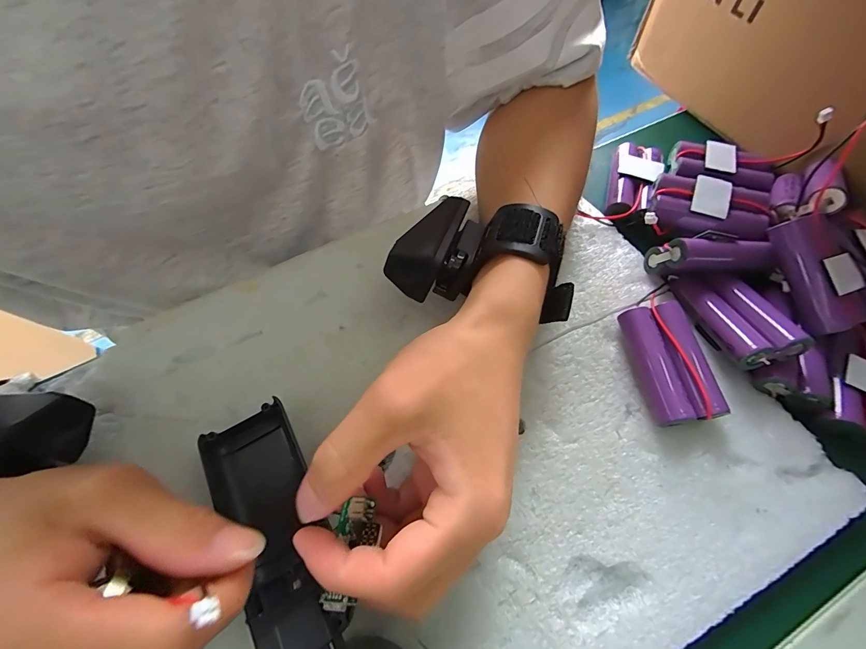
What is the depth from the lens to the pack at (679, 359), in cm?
20.7
